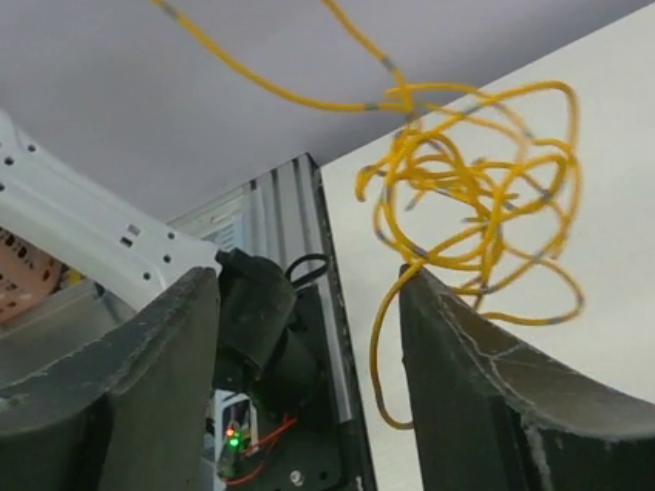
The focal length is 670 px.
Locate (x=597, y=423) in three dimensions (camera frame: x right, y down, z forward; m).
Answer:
(0.026, 0.017, 0.065)

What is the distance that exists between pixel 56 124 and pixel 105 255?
361 mm

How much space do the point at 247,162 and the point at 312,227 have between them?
0.152 meters

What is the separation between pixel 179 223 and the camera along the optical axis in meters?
0.829

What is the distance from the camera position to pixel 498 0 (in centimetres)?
69.1

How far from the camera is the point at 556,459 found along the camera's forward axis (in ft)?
0.168

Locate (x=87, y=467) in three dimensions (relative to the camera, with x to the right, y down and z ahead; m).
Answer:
(-0.022, 0.020, 0.062)

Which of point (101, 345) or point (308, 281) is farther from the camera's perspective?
point (308, 281)

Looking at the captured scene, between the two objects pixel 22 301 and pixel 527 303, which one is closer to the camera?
pixel 527 303

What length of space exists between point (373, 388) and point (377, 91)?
355 millimetres

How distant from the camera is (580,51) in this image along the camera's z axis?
0.673 m

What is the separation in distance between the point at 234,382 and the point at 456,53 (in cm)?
44.7

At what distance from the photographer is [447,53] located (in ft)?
2.387

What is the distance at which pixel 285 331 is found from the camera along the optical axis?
20.49 inches

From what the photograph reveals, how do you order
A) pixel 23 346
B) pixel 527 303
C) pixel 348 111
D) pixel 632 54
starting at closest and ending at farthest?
pixel 527 303 → pixel 632 54 → pixel 348 111 → pixel 23 346

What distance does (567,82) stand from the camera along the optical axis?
2.143ft

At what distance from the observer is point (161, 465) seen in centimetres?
9.1
